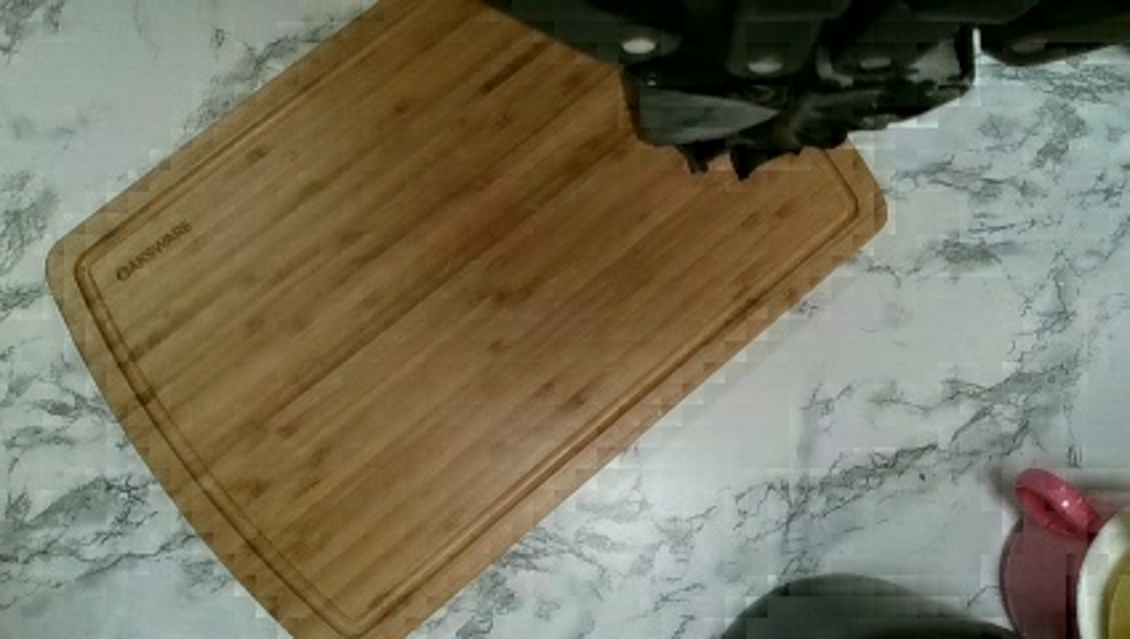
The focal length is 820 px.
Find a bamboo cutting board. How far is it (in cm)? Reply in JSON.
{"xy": [441, 320], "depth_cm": 45.8}
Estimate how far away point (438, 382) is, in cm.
45.2
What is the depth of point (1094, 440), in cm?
46.7
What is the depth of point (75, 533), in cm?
44.0
